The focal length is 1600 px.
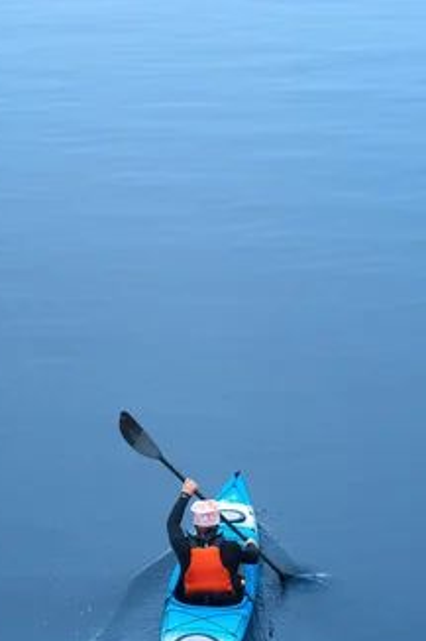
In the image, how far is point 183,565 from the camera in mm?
18242

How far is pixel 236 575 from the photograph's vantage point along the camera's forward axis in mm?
18475

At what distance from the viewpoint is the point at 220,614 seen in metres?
18.2

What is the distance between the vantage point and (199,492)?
19489 mm

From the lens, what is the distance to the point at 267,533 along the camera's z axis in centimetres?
2027

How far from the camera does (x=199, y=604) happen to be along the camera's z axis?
60.0 feet
